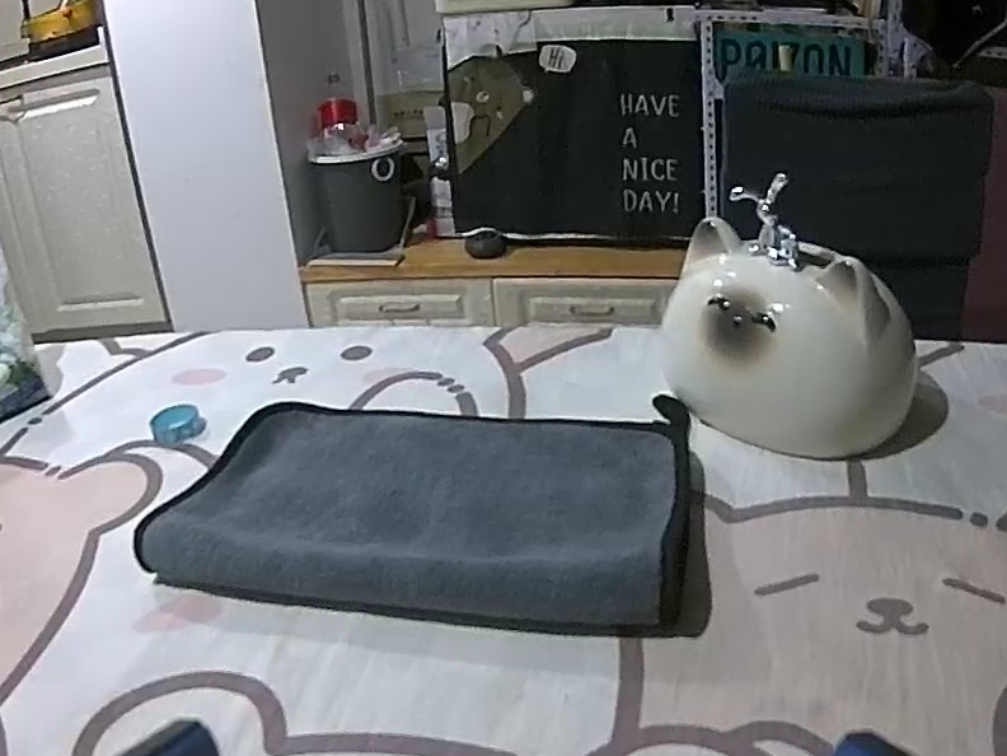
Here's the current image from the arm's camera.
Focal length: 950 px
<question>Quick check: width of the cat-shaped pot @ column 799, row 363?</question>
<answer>11.5 cm</answer>
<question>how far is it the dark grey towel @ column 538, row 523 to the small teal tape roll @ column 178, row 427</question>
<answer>29.3 cm</answer>
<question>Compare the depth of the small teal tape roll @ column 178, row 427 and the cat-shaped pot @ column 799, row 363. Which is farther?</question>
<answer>The small teal tape roll</answer>
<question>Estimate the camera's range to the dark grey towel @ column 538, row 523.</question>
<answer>50.6 cm</answer>
